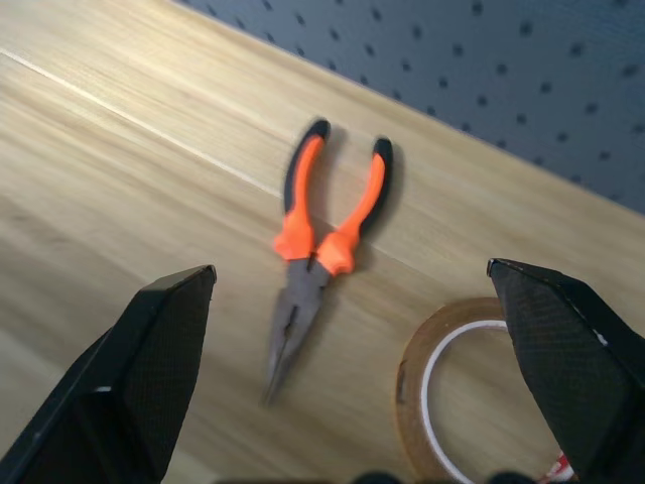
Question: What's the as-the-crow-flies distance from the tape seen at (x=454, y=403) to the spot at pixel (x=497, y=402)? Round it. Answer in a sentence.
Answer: The straight-line distance between the tape seen at (x=454, y=403) and the spot at pixel (x=497, y=402) is 1 inch.

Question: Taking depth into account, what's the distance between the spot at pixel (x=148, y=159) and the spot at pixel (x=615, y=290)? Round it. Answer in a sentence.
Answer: The direct distance between the spot at pixel (x=148, y=159) and the spot at pixel (x=615, y=290) works out to 11 inches.

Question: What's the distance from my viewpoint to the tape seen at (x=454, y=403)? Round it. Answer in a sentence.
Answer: Measured from the camera, the tape seen at (x=454, y=403) is 8 inches away.

